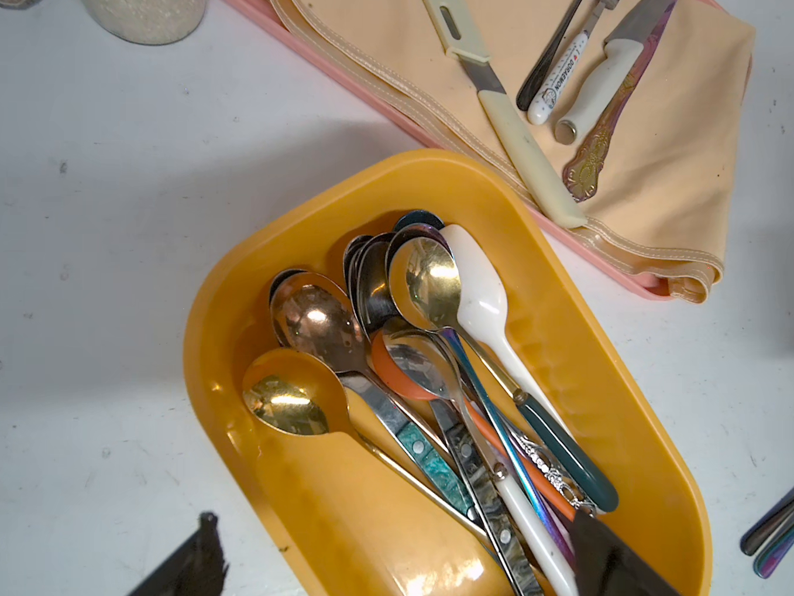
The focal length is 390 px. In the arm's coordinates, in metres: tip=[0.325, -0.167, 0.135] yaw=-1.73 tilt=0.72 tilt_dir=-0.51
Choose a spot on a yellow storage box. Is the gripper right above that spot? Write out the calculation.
Yellow storage box: pixel (373, 537)
Spot straight below the gripper: (331, 462)
Gap right in the picture: about 0.023 m
Gap up in the picture: about -0.036 m
Picture right, in the arm's axes = (cos(yaw), sin(yaw)) = (cos(-1.73), sin(-1.73)) = (-0.159, -0.987)
Picture up, in the arm's axes = (-sin(yaw), cos(yaw)) = (0.987, -0.159)
Move = gap right * picture right + gap up * picture up = 0.023 * (-0.159, -0.987) + (-0.036) * (0.987, -0.159) = (-0.039, -0.017) m
Goal = tip + move = (0.325, -0.167) + (-0.039, -0.017) = (0.286, -0.184) m
Distance to move = sqrt((-0.039)^2 + (-0.017)^2) = 0.043 m
Lined up (within 0.02 m)? 0.043 >= 0.02, so no
